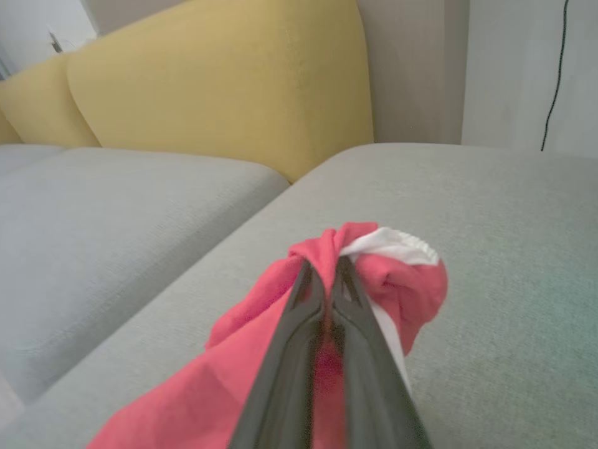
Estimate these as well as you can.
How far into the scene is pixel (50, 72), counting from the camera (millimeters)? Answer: 1334
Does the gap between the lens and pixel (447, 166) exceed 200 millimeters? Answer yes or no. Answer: Yes.
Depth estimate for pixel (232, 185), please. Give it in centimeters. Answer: 62.9
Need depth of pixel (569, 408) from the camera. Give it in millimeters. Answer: 163
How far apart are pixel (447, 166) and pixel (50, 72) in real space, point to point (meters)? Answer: 1.638
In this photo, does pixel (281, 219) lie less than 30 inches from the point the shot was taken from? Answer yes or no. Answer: Yes.
